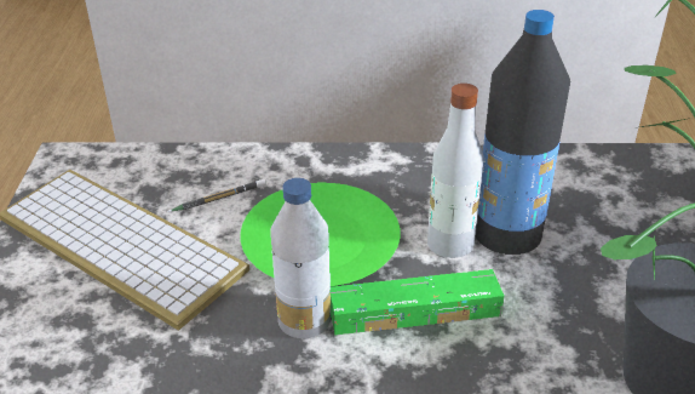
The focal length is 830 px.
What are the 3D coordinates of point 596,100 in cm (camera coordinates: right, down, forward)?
(47.8, -18.7, 165.3)

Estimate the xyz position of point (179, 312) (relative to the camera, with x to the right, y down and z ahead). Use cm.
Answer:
(-20.1, 13.8, 98.5)

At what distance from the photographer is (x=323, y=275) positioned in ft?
3.051

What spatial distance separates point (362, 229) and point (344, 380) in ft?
0.831

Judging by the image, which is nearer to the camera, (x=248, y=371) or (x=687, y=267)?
(x=687, y=267)

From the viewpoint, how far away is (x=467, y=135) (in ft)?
3.230

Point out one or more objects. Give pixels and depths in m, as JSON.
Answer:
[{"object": "keyboard", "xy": [126, 247], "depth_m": 1.075}, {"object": "bottle", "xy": [300, 263], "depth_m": 0.900}, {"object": "pen", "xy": [219, 195], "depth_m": 1.176}]

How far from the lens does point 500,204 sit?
3.425 ft

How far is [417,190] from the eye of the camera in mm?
1194

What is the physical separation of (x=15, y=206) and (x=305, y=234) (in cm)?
49.8

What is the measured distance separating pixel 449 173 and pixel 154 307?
0.390m

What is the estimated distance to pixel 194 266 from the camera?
1.052 meters

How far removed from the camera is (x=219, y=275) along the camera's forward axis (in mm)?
1033

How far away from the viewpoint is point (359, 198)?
3.803 ft

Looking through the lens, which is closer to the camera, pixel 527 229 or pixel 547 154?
pixel 547 154

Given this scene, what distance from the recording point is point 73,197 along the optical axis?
1163 mm

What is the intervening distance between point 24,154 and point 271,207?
171.6cm
